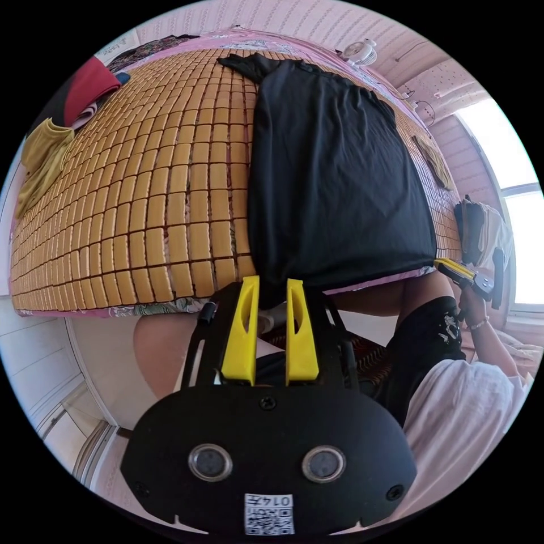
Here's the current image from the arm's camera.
Locate the black shirt with one point.

[334, 169]

